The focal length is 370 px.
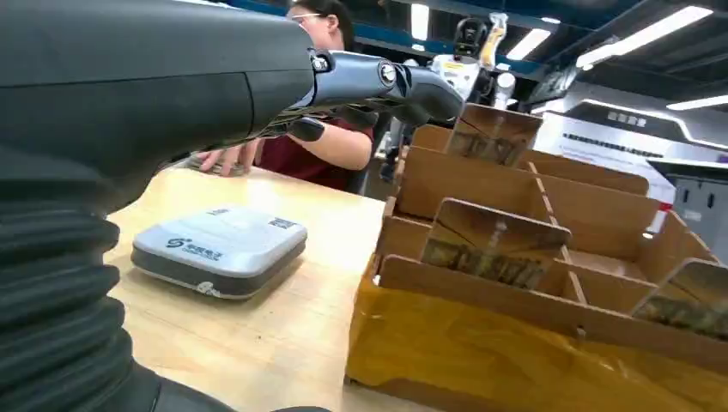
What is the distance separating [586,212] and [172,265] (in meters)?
0.282

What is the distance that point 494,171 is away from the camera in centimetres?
26.2

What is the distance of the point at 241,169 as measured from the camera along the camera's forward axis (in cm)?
64.4

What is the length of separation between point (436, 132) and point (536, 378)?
0.186 metres

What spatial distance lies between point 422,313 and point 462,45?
2.460 metres

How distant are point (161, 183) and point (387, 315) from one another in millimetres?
399

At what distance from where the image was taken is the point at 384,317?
0.169m

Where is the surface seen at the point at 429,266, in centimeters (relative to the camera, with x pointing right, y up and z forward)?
(3.0, -2.6, 16.7)

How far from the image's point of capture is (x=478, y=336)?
169 mm

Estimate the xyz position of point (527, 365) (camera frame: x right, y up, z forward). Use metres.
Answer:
(0.074, -0.071, 0.167)

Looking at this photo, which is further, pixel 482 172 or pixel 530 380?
pixel 482 172

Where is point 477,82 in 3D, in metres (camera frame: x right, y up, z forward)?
(0.679, 0.742, 2.200)

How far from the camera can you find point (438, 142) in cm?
29.4

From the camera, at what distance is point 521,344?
166mm

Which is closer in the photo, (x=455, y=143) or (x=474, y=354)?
(x=474, y=354)

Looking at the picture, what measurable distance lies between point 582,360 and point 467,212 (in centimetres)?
8.6

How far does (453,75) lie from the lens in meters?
2.204

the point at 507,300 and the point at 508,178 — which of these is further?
the point at 508,178

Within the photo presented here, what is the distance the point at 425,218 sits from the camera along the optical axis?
274 mm

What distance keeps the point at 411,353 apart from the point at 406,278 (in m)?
0.035

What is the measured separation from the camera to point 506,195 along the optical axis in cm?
26.6
